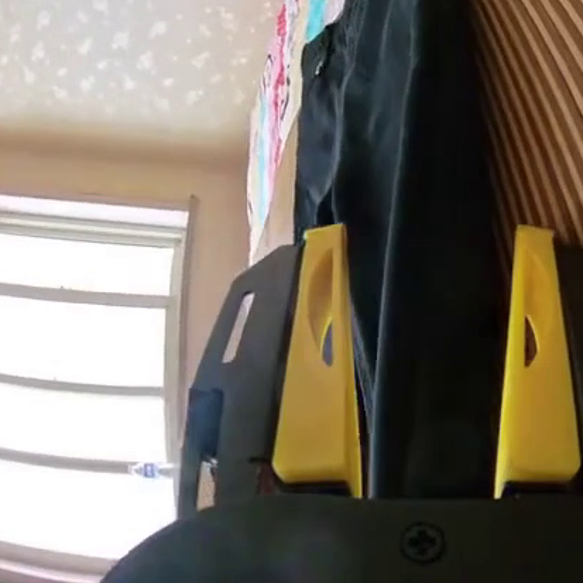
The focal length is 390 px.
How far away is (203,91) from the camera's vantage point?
1600 mm

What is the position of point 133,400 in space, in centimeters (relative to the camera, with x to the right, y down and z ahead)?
(-79.9, 53.5, 192.1)

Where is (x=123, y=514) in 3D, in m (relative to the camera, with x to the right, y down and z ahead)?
(-0.867, 1.057, 1.735)

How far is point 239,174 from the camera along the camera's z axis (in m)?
2.111

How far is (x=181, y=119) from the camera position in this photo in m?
1.777

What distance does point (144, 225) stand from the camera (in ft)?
7.015

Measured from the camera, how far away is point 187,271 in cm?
195.7

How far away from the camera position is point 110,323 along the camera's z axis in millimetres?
2019

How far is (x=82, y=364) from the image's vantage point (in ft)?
6.345

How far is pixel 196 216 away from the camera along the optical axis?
2.028 m

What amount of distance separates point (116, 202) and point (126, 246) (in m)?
0.270

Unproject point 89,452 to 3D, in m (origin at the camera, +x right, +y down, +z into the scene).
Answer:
(-1.027, 0.784, 1.812)

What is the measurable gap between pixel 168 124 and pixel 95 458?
1.618 meters

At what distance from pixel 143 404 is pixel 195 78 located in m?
1.499

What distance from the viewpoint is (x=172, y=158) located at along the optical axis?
6.751ft

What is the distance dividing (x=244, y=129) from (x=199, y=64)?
1.395 ft

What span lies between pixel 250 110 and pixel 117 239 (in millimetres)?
1032

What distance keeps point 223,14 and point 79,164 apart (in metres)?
1.218
